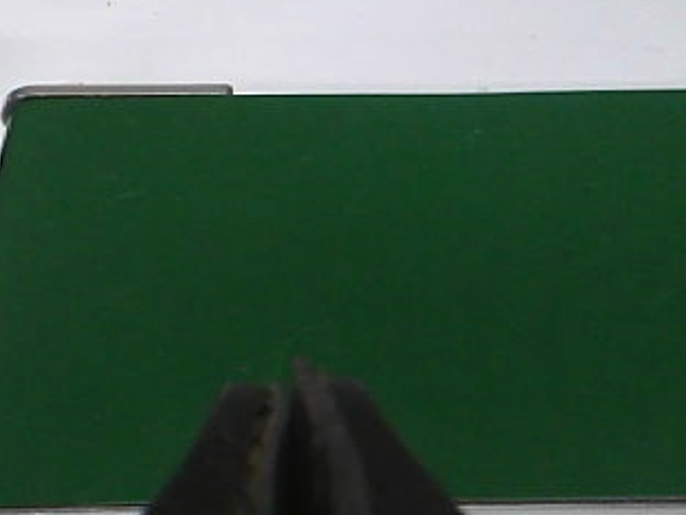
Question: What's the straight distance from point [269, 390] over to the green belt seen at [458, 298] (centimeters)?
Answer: 21.5 cm

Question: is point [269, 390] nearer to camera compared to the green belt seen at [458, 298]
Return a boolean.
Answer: True

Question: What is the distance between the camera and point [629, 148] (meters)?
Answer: 0.364 m

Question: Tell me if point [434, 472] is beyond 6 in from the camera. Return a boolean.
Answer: True

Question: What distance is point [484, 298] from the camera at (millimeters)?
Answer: 327 mm

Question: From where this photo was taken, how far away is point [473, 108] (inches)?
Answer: 14.7 in

